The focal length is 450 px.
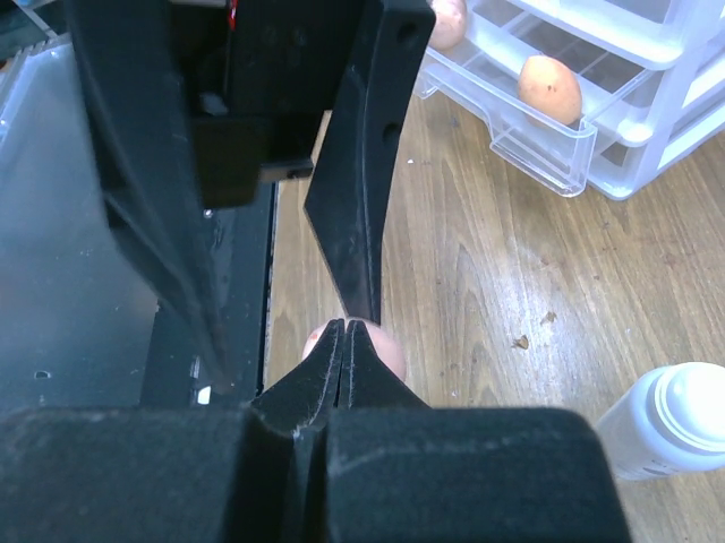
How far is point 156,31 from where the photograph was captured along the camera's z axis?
0.10 metres

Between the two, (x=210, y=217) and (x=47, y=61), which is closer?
(x=210, y=217)

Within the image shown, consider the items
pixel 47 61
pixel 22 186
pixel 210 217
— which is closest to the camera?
pixel 210 217

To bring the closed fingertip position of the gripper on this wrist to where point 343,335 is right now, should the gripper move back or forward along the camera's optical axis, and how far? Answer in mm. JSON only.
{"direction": "back", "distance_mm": 19}

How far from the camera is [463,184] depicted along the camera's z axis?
0.42 metres

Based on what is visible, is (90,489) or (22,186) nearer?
(90,489)

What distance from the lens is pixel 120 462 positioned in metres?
0.03

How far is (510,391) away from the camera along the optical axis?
1.067 feet

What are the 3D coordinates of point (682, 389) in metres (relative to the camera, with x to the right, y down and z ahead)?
(0.120, 0.044, 0.166)

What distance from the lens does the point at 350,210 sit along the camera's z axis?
0.539ft

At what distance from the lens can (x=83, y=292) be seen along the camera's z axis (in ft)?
1.66

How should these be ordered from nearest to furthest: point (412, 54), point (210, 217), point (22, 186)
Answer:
point (412, 54)
point (210, 217)
point (22, 186)

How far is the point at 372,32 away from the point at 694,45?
0.725 feet

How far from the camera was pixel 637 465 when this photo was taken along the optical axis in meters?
0.23

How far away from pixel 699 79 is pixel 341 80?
0.898 feet

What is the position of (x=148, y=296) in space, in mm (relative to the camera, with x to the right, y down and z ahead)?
(-231, 25, 472)

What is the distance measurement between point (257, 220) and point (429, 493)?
0.47 m

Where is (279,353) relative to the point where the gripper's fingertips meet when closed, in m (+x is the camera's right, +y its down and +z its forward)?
(-0.071, 0.052, 0.248)

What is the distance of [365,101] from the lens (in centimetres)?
14.4

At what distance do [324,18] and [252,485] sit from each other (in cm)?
13.4

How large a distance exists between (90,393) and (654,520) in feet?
1.59

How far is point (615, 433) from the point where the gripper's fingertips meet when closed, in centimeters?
17.2

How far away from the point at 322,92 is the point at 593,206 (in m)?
0.30

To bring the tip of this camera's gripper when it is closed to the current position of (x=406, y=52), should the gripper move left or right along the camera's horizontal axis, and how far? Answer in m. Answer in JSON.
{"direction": "right", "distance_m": 0.019}

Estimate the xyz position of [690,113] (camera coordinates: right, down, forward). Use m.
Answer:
(0.237, -0.117, 0.321)

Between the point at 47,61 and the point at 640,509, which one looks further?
the point at 47,61

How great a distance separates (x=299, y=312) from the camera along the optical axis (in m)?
0.41
